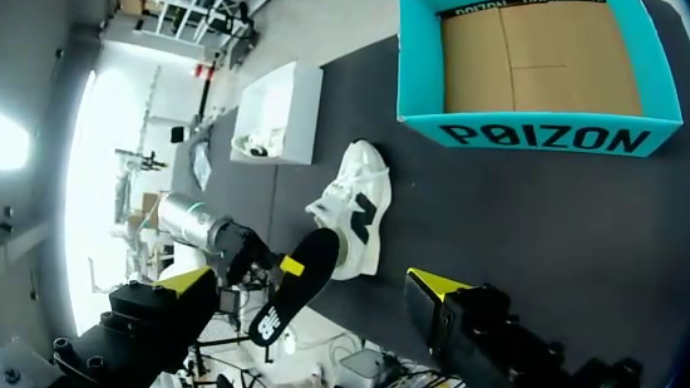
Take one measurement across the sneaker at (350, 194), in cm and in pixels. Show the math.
Physical size ≈ 28.3 cm
Edges: (333, 279), (361, 141)
Size in pixels = √((361 - 333)² + (279 - 141)²) = 141 px
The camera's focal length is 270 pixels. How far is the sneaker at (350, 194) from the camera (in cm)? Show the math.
Distance from the camera = focal length × physical size / size in pixels = 270 × 28.3 / 141 = 54.2 cm
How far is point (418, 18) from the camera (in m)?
0.381
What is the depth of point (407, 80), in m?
0.356
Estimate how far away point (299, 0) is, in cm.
263.8
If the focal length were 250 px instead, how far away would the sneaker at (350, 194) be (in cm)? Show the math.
Distance from the camera = focal length × physical size / size in pixels = 250 × 28.3 / 141 = 50.2 cm
